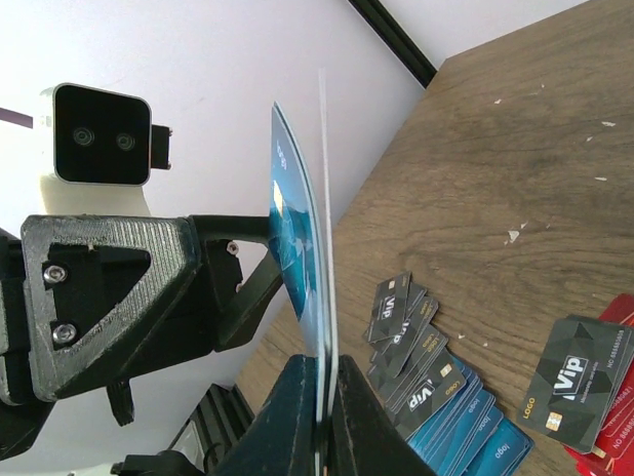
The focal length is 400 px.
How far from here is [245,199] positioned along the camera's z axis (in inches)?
27.41

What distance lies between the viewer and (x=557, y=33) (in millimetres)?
542

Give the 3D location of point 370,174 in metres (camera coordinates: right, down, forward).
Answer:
(0.097, -0.113, 0.720)

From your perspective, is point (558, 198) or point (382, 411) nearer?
point (382, 411)

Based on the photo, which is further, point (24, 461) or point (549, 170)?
point (24, 461)

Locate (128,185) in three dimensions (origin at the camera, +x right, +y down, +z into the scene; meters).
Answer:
(-0.091, -0.026, 0.192)

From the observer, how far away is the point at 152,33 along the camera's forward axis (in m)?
0.604

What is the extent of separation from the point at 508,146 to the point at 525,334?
251mm

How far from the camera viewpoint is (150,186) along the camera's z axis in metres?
0.627

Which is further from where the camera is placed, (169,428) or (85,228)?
(169,428)

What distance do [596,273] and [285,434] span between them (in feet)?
1.101

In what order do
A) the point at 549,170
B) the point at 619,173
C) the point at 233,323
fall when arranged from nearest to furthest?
the point at 233,323 < the point at 619,173 < the point at 549,170

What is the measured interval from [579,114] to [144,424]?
0.762m

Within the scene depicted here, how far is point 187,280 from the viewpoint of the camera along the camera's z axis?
113 millimetres

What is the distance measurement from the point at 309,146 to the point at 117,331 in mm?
648

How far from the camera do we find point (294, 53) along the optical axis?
0.707 m

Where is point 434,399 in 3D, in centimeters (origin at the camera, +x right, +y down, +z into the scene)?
(10.0, 13.8, 34.1)

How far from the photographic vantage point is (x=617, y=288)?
0.960 feet

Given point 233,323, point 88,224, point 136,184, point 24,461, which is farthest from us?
point 24,461

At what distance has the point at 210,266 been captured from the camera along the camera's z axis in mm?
184

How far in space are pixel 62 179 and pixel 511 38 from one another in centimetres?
68.4

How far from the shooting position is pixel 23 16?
0.530 meters

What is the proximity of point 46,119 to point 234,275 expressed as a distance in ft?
0.347
